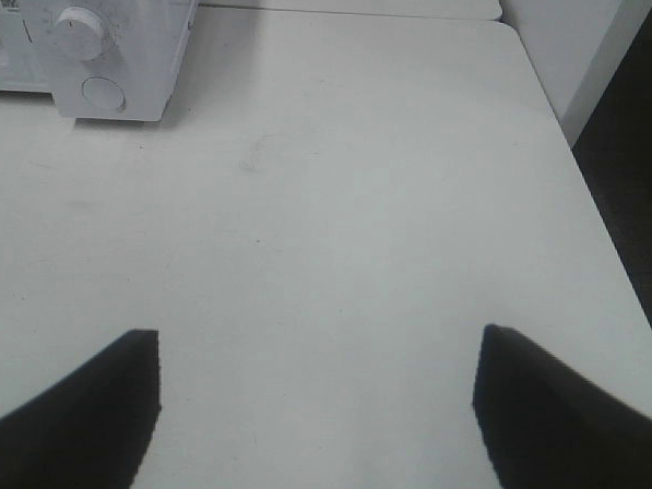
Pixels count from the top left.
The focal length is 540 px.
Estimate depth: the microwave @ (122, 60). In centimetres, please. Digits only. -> 45.3
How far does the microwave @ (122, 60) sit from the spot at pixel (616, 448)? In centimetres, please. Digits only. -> 46.9
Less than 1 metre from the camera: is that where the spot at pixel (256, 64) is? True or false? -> true
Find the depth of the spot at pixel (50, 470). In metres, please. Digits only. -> 0.073
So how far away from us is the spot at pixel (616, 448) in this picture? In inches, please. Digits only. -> 2.9
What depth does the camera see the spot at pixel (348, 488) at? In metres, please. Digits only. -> 0.338
